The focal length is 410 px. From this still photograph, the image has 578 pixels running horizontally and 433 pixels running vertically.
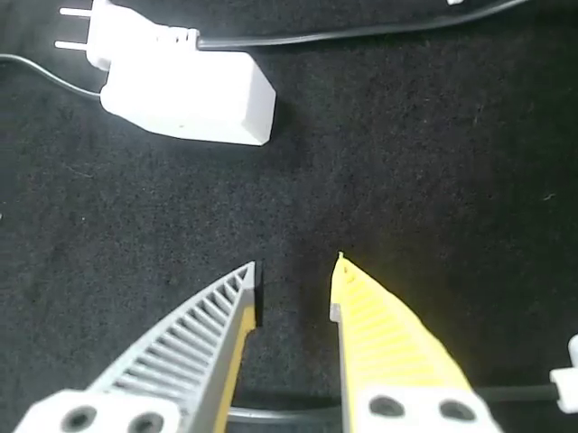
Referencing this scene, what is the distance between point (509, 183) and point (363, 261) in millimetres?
66

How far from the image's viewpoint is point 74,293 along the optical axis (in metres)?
0.214

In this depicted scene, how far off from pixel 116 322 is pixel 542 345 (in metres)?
0.188

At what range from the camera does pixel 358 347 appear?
0.091m

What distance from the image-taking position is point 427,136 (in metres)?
0.174

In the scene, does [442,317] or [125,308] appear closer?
[442,317]

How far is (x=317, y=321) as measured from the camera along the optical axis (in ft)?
0.583

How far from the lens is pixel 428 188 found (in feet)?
0.562

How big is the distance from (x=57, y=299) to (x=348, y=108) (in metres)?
0.178

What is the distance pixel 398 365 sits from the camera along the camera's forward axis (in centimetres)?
8.3

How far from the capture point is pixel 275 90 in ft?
0.639

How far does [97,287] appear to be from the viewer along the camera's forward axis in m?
0.210

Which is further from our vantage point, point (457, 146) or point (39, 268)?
point (39, 268)

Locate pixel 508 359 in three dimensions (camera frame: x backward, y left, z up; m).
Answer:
(-0.155, -0.084, -0.055)

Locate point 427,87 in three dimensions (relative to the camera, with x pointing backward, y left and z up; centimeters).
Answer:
(-17.6, -6.0, 5.4)

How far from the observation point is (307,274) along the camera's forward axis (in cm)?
18.1

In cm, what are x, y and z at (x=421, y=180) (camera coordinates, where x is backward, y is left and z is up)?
(-17.3, -5.7, 1.4)

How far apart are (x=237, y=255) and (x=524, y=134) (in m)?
0.132

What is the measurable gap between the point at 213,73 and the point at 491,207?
122mm

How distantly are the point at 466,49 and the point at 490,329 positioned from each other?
0.115 m
